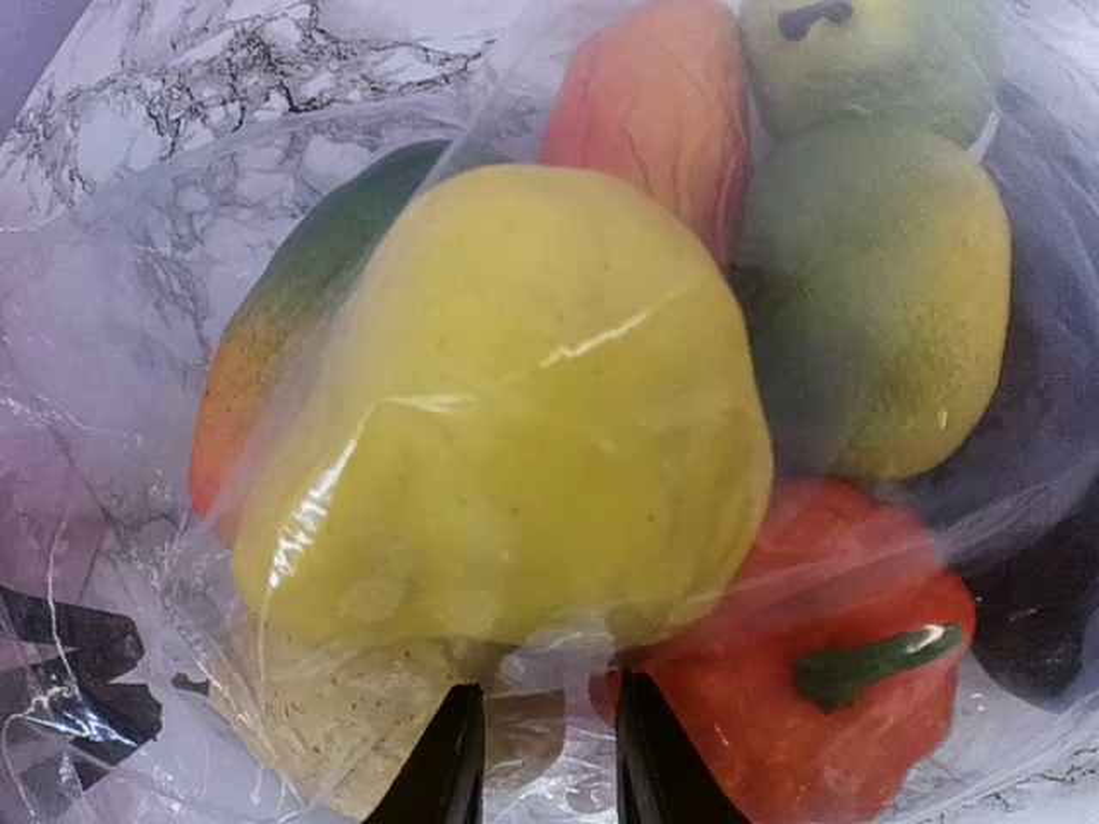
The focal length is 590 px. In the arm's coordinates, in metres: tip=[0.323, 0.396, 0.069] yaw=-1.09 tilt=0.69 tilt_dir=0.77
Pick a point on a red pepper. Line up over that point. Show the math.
Red pepper: pixel (811, 690)
Spot straight below the gripper: (549, 703)
Error right in the image ≈ 0.046 m
Error up in the image ≈ 0.001 m
Image right, in the arm's axes = (cos(yaw), sin(yaw)) = (cos(-1.09), sin(-1.09)) = (0.462, -0.887)
Image up, in the arm's axes = (-sin(yaw), cos(yaw)) = (0.887, 0.462)
Move = error right × image right + error up × image up = 0.046 × (0.462, -0.887) + 0.001 × (0.887, 0.462) = (0.022, -0.040) m
Goal = tip + move = (0.323, 0.396) + (0.022, -0.040) = (0.345, 0.356) m
Distance to move = √(0.022² + (-0.040)²) = 0.046 m
Lined up before the move (within 0.02 m)? 0.046 ≥ 0.02, so no
